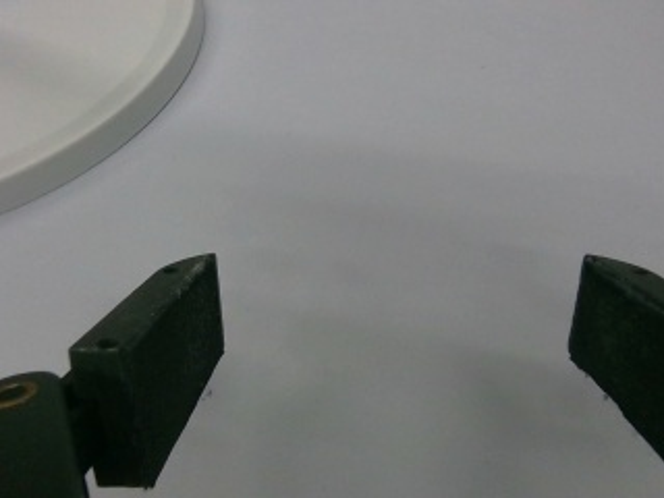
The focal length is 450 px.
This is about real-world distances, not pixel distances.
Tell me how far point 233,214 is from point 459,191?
73 mm

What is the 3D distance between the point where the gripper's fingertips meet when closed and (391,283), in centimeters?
1.8

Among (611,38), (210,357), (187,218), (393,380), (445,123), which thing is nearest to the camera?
(210,357)

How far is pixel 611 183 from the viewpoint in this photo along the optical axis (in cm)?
14.7

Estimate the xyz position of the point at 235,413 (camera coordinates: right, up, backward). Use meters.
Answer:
(-0.023, -0.040, -0.112)

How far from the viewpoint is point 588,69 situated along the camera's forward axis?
17.8 centimetres

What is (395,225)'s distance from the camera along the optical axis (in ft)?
0.46

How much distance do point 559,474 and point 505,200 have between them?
0.264 feet

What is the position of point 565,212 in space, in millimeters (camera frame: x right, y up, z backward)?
(75, 12, -141)

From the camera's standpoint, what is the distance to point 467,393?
11.3cm

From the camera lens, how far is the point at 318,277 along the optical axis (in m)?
0.13

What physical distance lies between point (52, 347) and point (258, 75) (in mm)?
116

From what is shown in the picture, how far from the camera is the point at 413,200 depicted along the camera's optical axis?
144 mm

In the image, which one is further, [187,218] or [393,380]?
[187,218]

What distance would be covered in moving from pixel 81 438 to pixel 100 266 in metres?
0.08

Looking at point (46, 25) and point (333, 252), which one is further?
point (46, 25)

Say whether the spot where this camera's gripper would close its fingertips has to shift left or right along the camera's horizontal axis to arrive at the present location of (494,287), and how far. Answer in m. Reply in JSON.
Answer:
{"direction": "right", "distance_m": 0.032}

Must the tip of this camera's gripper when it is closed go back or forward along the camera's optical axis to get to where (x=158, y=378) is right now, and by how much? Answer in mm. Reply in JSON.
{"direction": "back", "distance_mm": 41}

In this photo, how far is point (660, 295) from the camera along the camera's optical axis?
2.77 inches

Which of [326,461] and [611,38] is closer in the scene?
[326,461]

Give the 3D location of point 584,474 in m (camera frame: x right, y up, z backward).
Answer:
(0.060, -0.053, -0.103)

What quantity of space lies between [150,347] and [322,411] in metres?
0.06

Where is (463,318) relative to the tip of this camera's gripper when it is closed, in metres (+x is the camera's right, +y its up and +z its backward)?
(0.022, -0.013, -0.012)

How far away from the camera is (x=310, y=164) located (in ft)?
0.50

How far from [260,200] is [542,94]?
0.381 feet

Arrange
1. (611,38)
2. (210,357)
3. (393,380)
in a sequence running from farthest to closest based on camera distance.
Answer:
1. (611,38)
2. (393,380)
3. (210,357)

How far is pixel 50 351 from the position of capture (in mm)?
121
